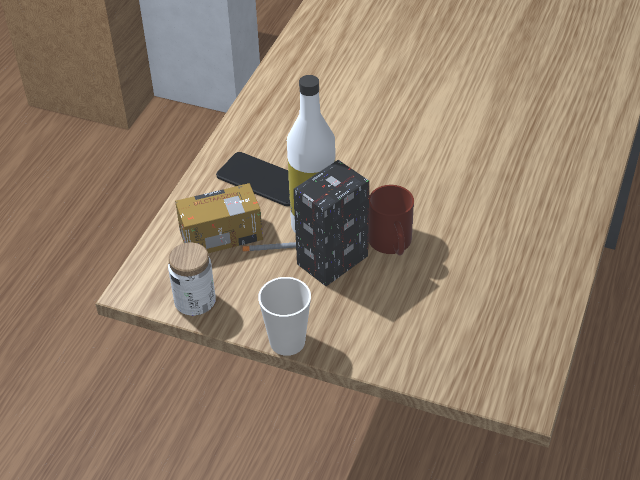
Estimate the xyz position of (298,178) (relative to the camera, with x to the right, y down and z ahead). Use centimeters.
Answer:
(-3.4, -9.7, 174.4)

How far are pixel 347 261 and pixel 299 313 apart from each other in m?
0.205

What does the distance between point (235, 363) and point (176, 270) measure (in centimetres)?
100.8

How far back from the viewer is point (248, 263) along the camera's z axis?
1799 mm

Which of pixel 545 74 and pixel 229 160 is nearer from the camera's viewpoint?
pixel 229 160

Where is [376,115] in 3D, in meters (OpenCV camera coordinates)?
(0.105, -0.232, 2.057)

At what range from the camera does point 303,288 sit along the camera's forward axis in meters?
1.629

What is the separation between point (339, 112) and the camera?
2065 mm

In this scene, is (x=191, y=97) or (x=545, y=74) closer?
(x=545, y=74)

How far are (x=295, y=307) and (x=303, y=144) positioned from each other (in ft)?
0.824

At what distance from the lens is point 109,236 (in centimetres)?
293.3

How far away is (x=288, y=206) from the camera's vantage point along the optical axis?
189.1cm

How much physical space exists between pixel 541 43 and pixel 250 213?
780mm

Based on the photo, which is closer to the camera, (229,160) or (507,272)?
(507,272)

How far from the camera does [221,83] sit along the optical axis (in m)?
3.204

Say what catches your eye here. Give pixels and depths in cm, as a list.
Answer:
- pen (269, 246): 181.4 cm

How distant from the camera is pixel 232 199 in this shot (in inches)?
70.81

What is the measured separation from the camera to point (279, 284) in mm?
1640
